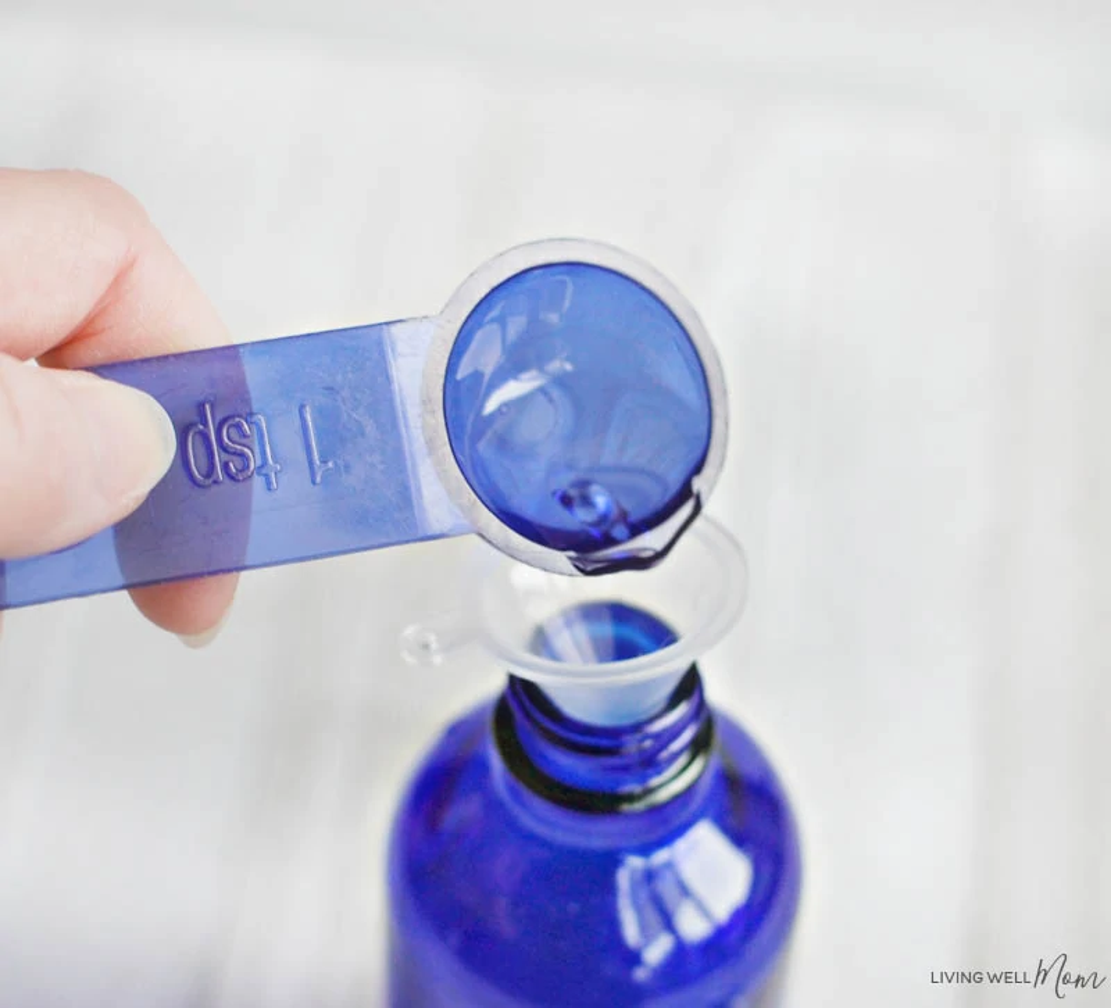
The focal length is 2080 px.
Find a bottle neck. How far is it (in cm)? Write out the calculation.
Location: (603, 749)
Opposite edges: (497, 746), (708, 751)
Span in the image = √((708 − 497)² + (751 − 746)²) = 211 px
Physical span ≈ 2.1 cm
Distance from the camera = focal length × physical span ÷ span in the image = 2080 × 2.1 ÷ 211 = 20.7 cm
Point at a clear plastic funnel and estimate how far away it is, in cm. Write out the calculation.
Location: (596, 625)
Opposite edges: (402, 647), (743, 606)
Span in the image = √((743 − 402)² + (647 − 606)²) = 343 px
Physical span ≈ 3.6 cm
Distance from the camera = focal length × physical span ÷ span in the image = 2080 × 3.6 ÷ 343 = 21.8 cm
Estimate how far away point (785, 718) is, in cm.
27.5
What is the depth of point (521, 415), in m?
0.198
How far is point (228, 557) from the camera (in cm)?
20.7
